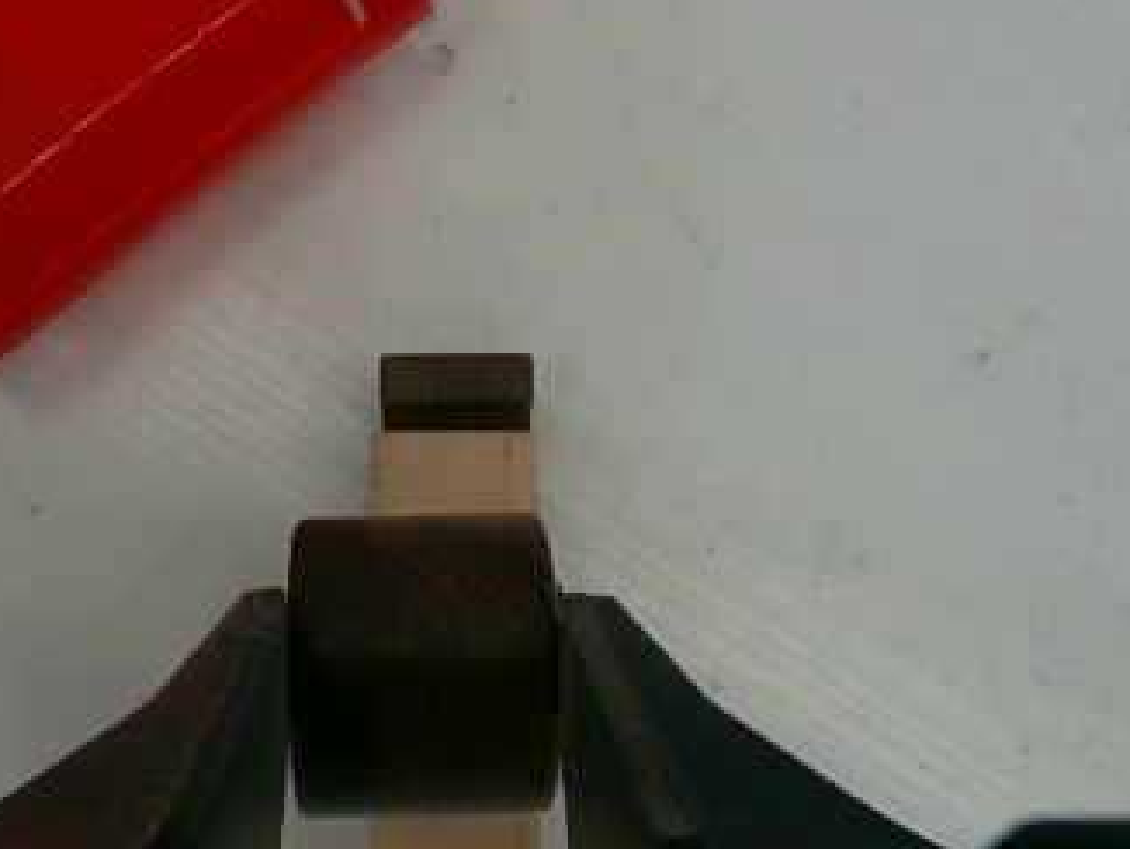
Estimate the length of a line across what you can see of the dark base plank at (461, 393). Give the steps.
Actual size ≈ 2.9 cm
Endpoints: (379, 393), (532, 393)
Size in the image = 532 − 379 = 153 px
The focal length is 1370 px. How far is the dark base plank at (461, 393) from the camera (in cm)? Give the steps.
Distance = focal length × actual size ÷ size in the image = 1370 × 2.9 ÷ 153 = 26.0 cm
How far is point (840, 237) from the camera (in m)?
0.280
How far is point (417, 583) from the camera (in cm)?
15.4
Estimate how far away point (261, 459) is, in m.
0.275
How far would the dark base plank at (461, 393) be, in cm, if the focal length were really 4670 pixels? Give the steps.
Distance = focal length × actual size ÷ size in the image = 4670 × 2.9 ÷ 153 = 88.5 cm
